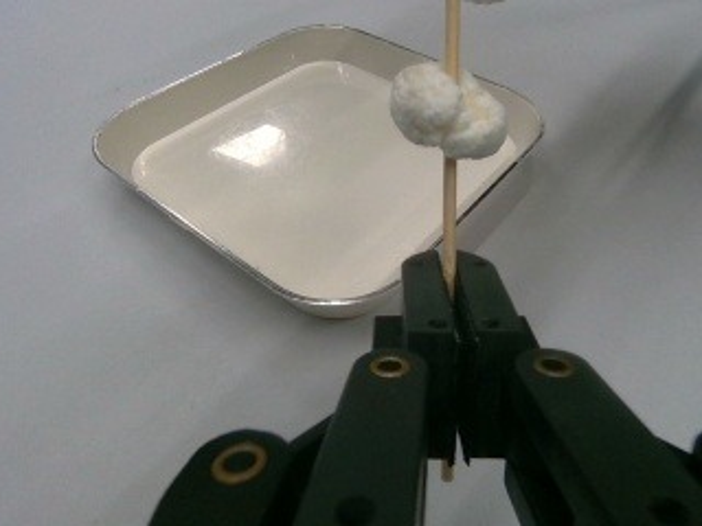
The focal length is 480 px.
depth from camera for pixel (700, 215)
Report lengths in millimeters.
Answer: 188 millimeters or so.
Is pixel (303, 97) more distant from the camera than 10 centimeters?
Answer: Yes
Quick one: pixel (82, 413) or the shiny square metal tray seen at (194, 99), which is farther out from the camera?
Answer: The farther one is the shiny square metal tray seen at (194, 99).
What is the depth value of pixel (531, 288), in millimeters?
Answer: I'd say 168 millimeters.
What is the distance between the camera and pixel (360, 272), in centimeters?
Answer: Roughly 17.3 centimeters.
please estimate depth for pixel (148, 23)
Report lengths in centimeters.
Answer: That's 31.1 centimeters.
